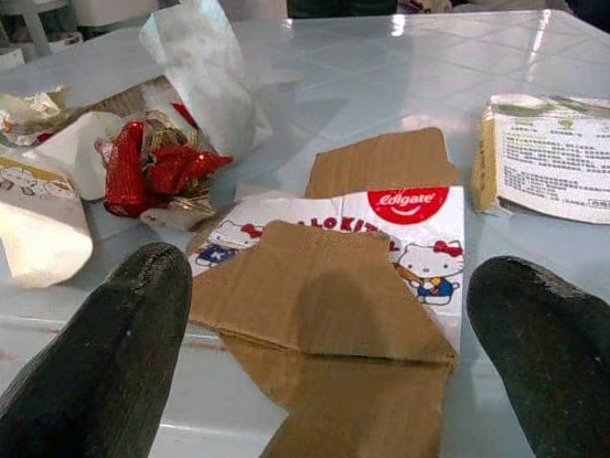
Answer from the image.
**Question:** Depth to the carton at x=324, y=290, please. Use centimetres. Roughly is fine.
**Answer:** 16 centimeters

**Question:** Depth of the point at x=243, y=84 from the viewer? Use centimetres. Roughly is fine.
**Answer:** 26 centimeters

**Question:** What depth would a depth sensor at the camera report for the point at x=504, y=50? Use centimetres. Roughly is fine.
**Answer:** 52 centimeters

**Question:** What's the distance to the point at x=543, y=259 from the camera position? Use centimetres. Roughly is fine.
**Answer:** 19 centimeters

